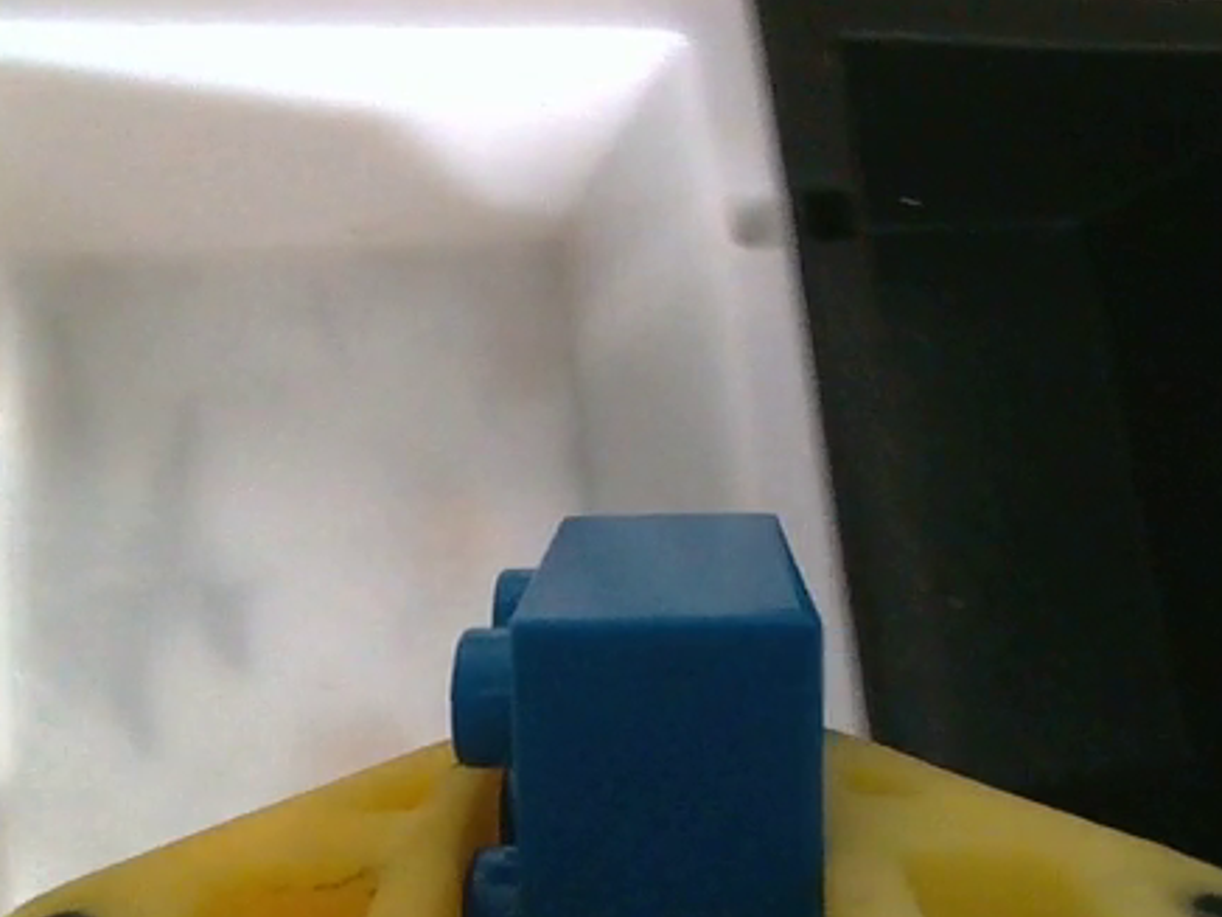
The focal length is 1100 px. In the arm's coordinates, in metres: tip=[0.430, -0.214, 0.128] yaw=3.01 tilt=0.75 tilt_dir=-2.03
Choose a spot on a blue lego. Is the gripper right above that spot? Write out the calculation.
Blue lego: pixel (643, 674)
Where the gripper would land: (638, 788)
Offset right in the image ≈ -0.007 m
Offset up in the image ≈ 0.009 m
Image right, in the arm's axes = (cos(yaw), sin(yaw)) = (cos(3.01), sin(3.01)) = (-0.991, 0.131)
Image up, in the arm's axes = (-sin(yaw), cos(yaw)) = (-0.131, -0.991)
Move = offset right × image right + offset up × image up = -0.007 × (-0.991, 0.131) + 0.009 × (-0.131, -0.991) = (0.006, -0.010) m
Goal = tip + move = (0.430, -0.214) + (0.006, -0.010) = (0.436, -0.224) m
Length of the move = √(0.006² + (-0.010)²) = 0.012 m
Lined up (within 0.02 m)? 0.012 < 0.02, so yes
